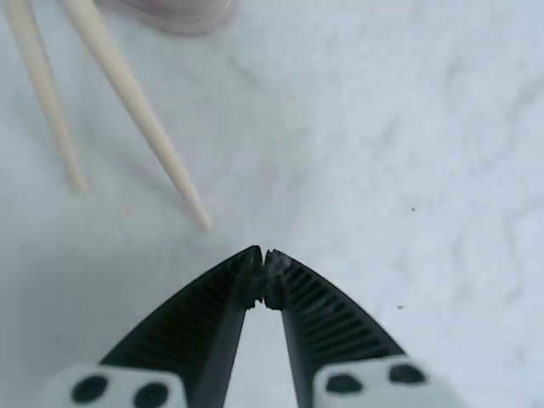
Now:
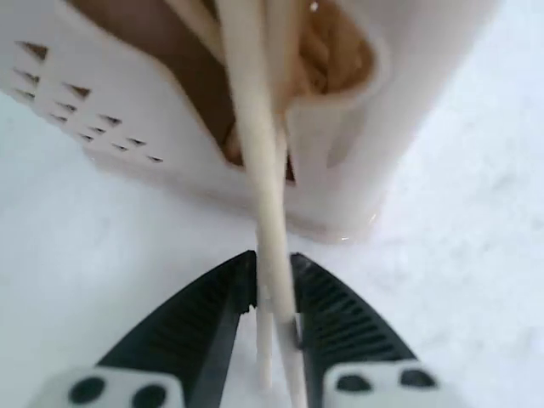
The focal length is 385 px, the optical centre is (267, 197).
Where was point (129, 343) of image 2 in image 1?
on the gripper
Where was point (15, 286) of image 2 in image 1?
out of view
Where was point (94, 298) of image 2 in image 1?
out of view
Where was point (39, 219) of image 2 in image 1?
out of view
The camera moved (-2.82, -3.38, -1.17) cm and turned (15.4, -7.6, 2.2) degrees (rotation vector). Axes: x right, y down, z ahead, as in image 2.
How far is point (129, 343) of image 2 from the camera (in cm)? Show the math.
Match in image 1: it moves with the camera, so can't triangulate
Depth ≈ 8.8 cm
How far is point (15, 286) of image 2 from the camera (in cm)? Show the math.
Match in image 1: out of view, so can't triangulate
Depth ≈ 18.4 cm
